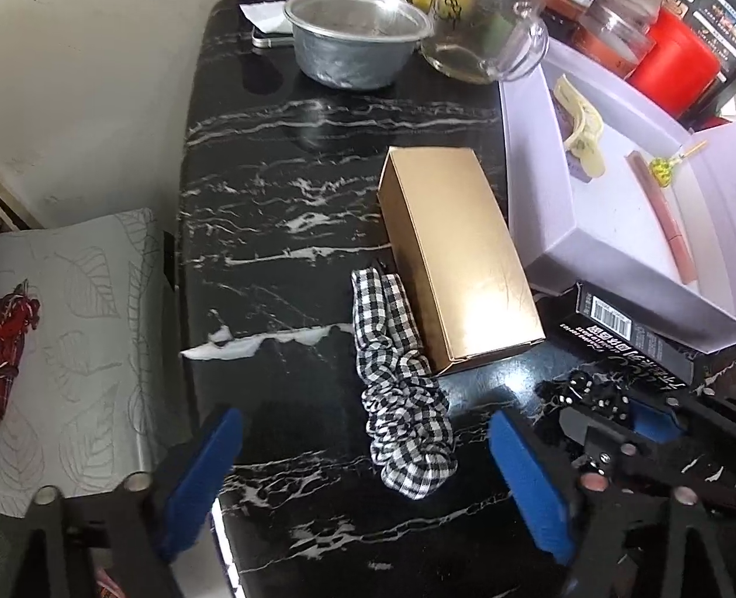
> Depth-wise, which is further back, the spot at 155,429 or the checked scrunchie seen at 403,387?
the spot at 155,429
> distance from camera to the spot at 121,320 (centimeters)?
40.6 centimeters
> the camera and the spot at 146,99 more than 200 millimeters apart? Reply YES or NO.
YES
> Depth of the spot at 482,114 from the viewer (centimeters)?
23.4 centimeters
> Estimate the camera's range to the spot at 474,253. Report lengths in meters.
0.141 meters
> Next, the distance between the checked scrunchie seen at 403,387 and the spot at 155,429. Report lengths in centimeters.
40.5 centimeters
